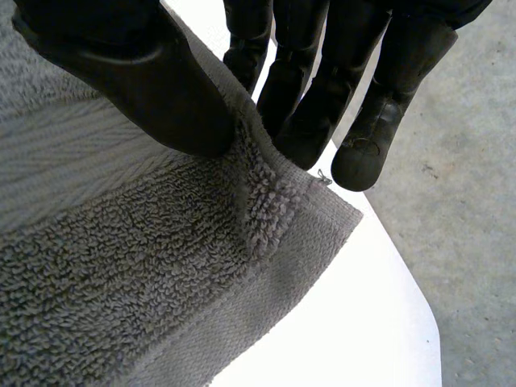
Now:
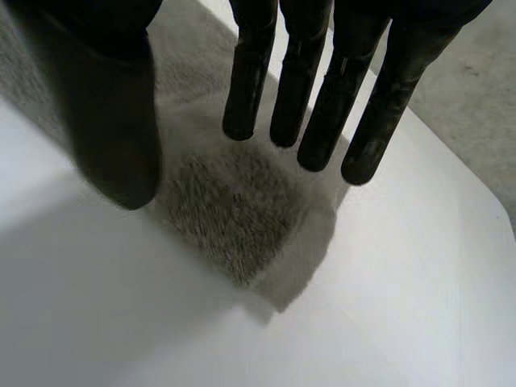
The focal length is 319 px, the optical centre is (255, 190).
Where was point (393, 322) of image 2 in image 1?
out of view
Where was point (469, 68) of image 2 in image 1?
[430, 168]
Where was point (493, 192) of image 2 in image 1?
[429, 304]
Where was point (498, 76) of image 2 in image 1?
[457, 185]
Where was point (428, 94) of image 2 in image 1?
[385, 183]
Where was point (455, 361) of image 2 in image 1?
out of view
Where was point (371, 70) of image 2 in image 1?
[332, 141]
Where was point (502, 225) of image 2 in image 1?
[431, 351]
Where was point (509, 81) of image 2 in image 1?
[466, 193]
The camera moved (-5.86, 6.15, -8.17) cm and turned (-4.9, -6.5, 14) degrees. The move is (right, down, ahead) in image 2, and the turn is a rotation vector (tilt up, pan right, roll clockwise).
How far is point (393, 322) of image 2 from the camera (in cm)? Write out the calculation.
Same point in image 1: out of view, so can't triangulate
Depth by eye ≈ 23.8 cm
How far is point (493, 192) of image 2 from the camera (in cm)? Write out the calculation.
Same point in image 1: (429, 304)
Lens distortion: small
Without the rotation = (429, 304) rotated by (4.9, 6.5, -14) degrees = (496, 230)
Parallax in y = 230 - 192 = 38 px
Pixels from centre = 230 - 190 = 40 px
Depth = (focal length · move down - pixels from centre · move ahead) / parallax = (319 · 6.15 - 40 · (-8.17)) / 38 = (1961.85 - (-326.8)) / 38 = 2288.65 / 38 = 60.2 cm
